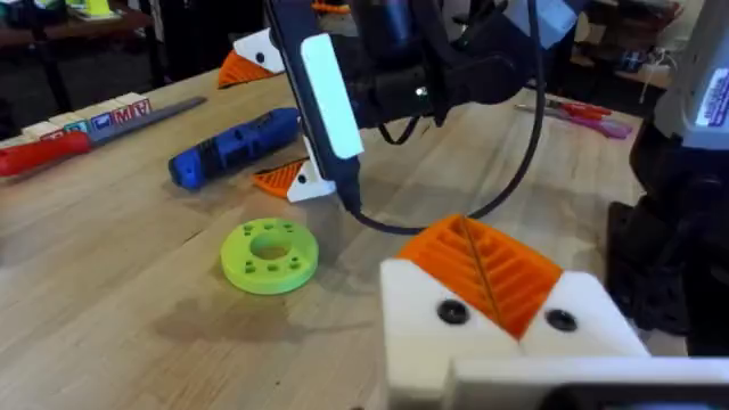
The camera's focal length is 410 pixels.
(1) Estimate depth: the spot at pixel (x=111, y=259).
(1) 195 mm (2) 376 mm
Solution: (2) 376 mm
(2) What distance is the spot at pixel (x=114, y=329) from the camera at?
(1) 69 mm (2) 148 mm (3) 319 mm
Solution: (3) 319 mm
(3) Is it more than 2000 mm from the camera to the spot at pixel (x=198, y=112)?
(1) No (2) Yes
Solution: (1) No
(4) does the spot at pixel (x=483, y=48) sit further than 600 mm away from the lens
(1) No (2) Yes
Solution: (1) No
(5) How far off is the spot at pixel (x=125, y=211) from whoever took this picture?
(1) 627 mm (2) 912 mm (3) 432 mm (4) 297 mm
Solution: (3) 432 mm
